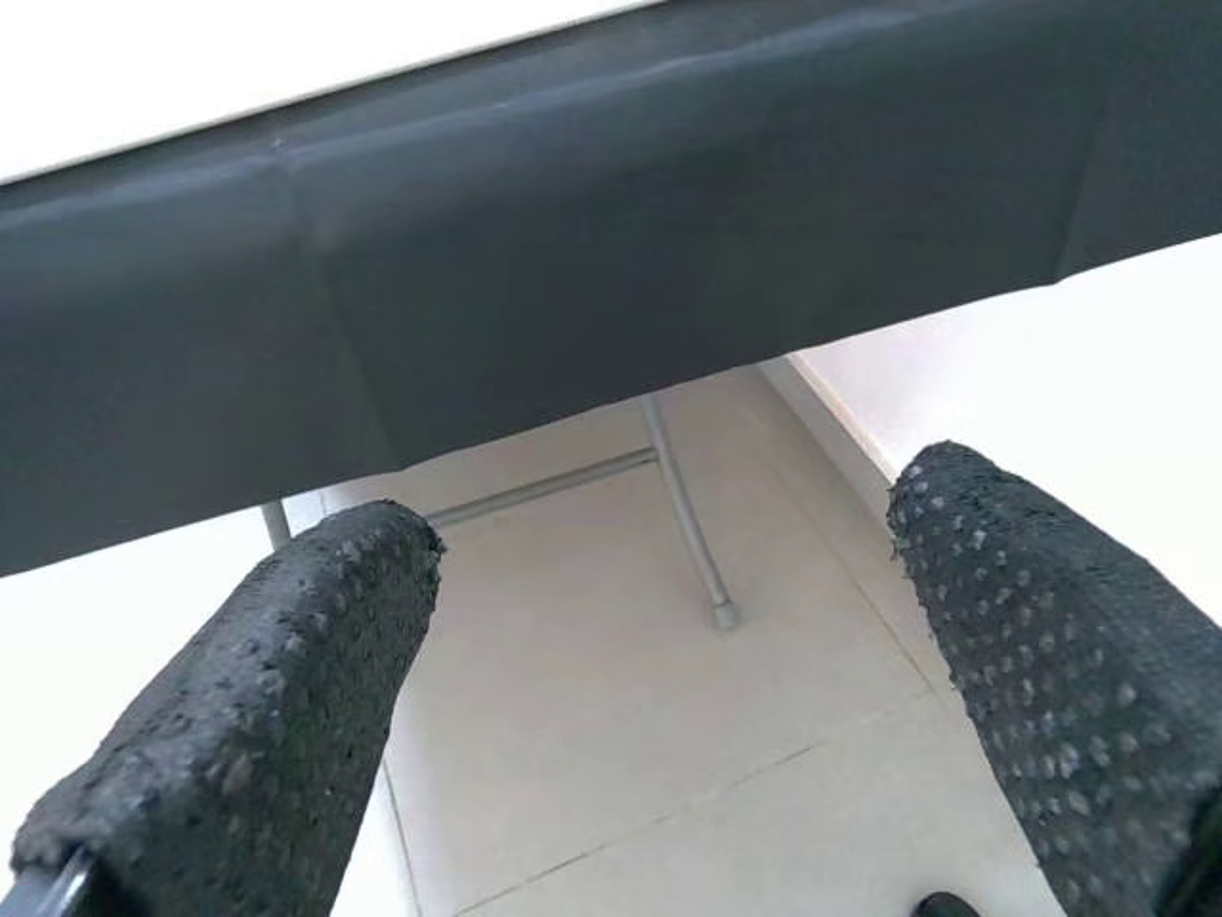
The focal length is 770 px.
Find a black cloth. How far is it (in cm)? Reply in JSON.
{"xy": [384, 276], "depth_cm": 28.2}
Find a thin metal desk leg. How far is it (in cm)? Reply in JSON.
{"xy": [722, 606], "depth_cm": 95.2}
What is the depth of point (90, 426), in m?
0.303
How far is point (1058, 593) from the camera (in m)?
0.069
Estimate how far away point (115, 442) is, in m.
0.313
